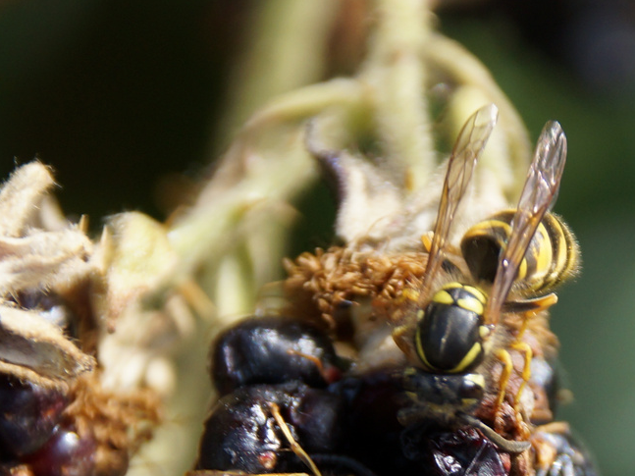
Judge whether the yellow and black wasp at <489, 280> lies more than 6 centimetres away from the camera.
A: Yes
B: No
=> A
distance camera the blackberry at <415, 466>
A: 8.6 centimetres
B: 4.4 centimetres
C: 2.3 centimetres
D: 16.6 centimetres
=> A
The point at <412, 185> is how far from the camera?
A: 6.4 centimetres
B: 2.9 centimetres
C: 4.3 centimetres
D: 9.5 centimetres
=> D
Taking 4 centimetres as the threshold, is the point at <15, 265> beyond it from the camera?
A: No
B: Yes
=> B
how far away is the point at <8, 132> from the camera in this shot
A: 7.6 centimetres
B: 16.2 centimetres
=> B
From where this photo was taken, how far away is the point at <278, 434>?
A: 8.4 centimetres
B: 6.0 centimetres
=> A
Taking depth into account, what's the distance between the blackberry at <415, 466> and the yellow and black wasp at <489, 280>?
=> 1.0 centimetres
